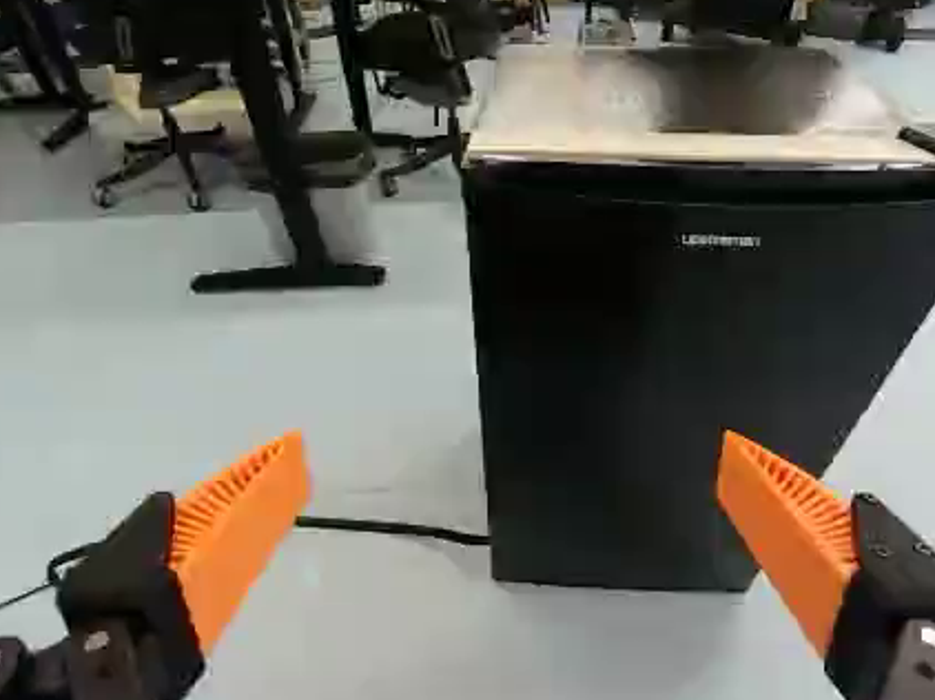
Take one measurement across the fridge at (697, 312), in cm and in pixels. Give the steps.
Real size ≈ 45.2 cm
Edge pixels: (473, 312), (927, 312)
Size in pixels = 927 − 473 = 454 px
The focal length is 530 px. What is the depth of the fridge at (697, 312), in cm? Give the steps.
Distance from the camera = focal length × real size ÷ size in pixels = 530 × 45.2 ÷ 454 = 52.8 cm
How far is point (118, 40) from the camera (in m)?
1.370
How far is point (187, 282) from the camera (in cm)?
156.5
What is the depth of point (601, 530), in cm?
81.0
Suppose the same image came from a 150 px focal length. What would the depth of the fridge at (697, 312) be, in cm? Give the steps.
Distance from the camera = focal length × real size ÷ size in pixels = 150 × 45.2 ÷ 454 = 14.9 cm
